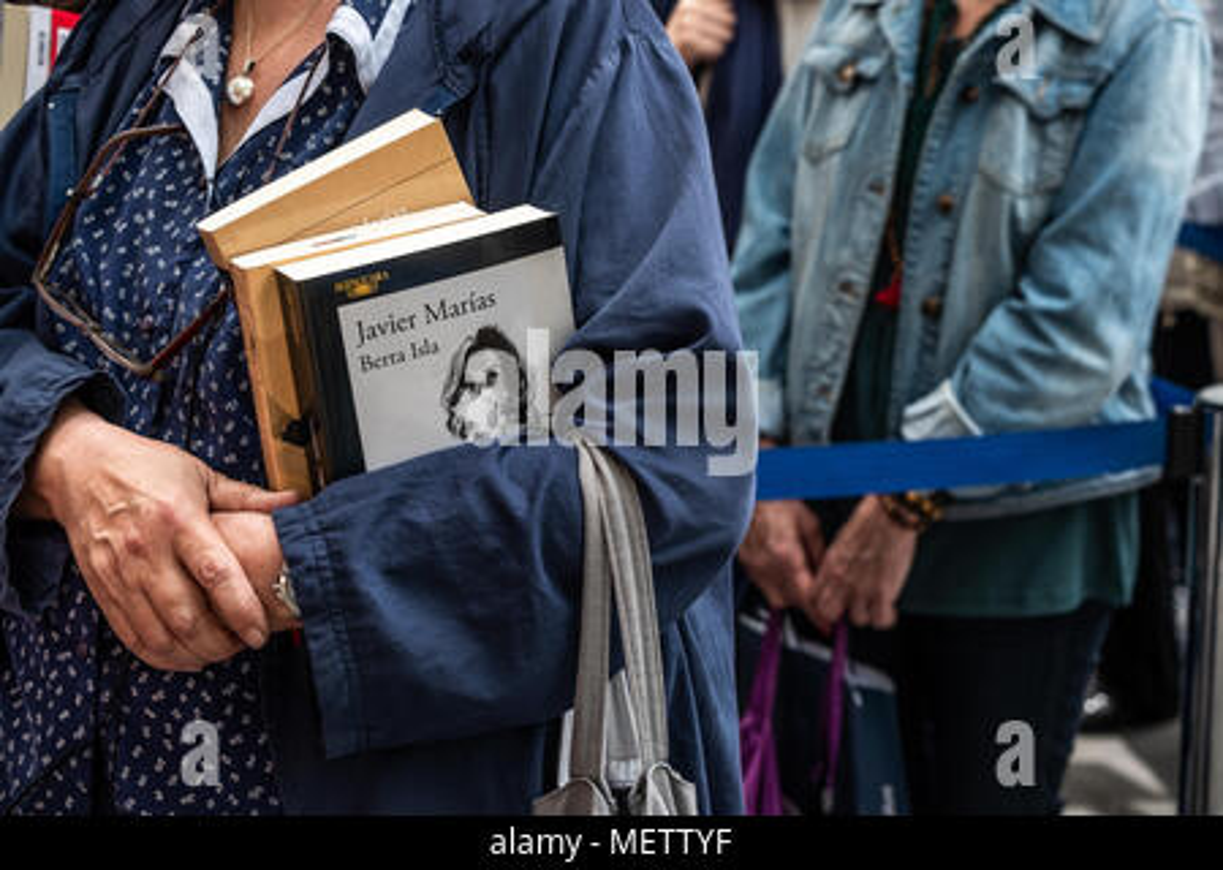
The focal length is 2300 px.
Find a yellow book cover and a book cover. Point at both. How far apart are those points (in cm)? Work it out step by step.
Yellow book cover: at (275, 335), depth: about 130.2 cm
Book cover: at (428, 341), depth: about 132.1 cm
Offset in the image plane: about 8.5 cm
Depth offset = 132.1 - 130.2 = 1.9 cm
Straight-line distance = sqrt(offset in the image plane^2 + depth offset^2) = sqrt(8.5^2 + 1.9^2) = 8.7 cm
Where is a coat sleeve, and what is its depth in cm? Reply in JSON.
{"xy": [1099, 251], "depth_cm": 195.5}
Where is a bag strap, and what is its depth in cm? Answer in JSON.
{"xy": [634, 615], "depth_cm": 130.2}
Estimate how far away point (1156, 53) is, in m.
1.95
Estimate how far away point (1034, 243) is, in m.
2.01
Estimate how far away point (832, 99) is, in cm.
216.3
